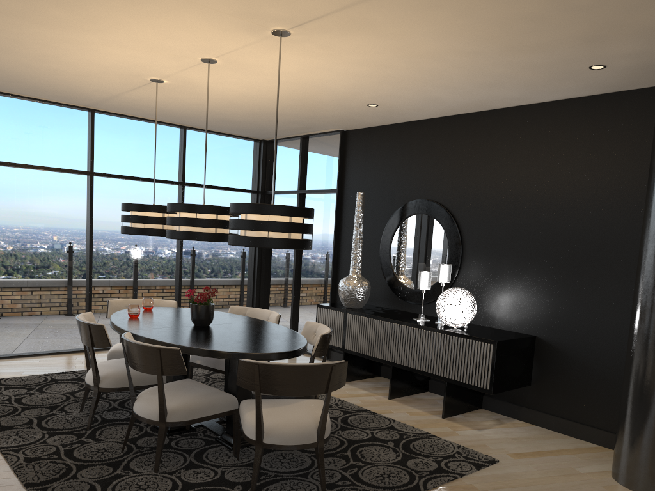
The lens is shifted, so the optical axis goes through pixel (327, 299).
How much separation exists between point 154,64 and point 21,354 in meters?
3.58

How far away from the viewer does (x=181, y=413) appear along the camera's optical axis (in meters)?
3.47

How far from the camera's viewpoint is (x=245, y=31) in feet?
11.5

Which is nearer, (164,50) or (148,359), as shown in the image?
(148,359)

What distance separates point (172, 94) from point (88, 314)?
2285 millimetres

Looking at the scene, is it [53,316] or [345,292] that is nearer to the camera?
[345,292]

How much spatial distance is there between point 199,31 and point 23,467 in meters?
2.89

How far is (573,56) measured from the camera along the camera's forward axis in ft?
11.8

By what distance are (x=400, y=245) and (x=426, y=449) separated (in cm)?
249

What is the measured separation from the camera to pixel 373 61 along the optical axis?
394cm

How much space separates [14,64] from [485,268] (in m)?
4.37

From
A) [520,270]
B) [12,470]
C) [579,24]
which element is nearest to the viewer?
[579,24]

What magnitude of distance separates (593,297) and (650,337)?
969 mm

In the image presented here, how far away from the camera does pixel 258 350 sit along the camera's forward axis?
3.55 meters

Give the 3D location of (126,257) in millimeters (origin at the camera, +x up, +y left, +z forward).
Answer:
(496, 2390, 6731)

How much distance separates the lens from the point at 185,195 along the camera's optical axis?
7109 millimetres

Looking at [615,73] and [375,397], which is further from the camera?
[375,397]

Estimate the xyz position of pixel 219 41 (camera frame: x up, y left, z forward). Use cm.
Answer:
(170, 71, 371)

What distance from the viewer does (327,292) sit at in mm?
6894

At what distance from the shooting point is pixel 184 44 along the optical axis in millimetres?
3819

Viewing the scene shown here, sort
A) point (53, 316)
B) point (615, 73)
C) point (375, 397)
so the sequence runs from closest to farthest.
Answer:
1. point (615, 73)
2. point (375, 397)
3. point (53, 316)

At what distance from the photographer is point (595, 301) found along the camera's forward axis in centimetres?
446

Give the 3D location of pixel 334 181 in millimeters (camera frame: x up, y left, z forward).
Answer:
(1403, -88, 6730)
